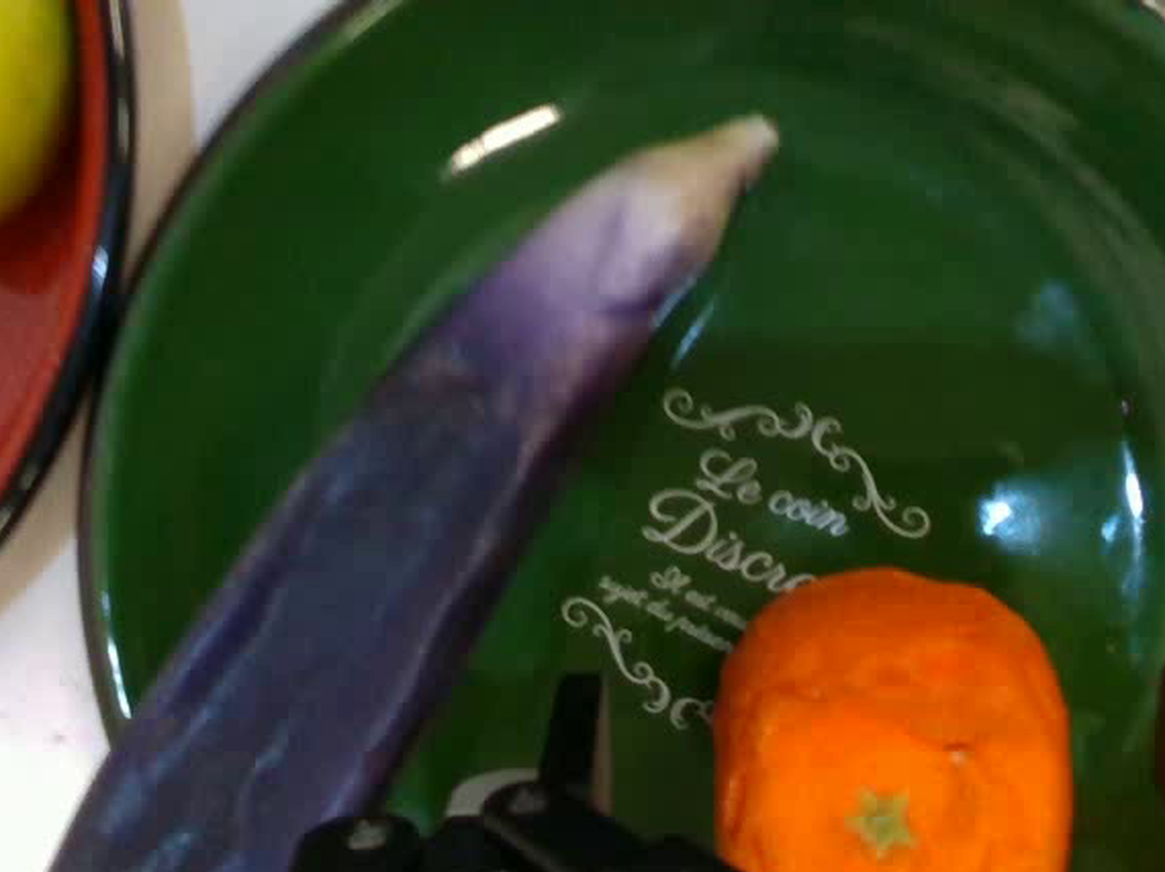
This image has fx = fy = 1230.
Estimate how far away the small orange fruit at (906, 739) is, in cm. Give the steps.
Real span ≈ 5.5 cm
Edge pixels: (713, 745), (1070, 734)
Apparent span = √((1070 − 713)² + (745 − 734)²) = 357 px
Distance from the camera = focal length × real span ÷ apparent span = 1230 × 5.5 ÷ 357 = 18.9 cm
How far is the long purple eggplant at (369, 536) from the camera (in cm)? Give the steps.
Real span ≈ 3.6 cm
Edge pixels: (292, 485), (483, 612)
Apparent span = √((483 − 292)² + (612 − 485)²) = 229 px
Distance from the camera = focal length × real span ÷ apparent span = 1230 × 3.6 ÷ 229 = 19.3 cm
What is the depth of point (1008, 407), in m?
0.23
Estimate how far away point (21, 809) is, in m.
0.26
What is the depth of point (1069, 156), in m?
0.21
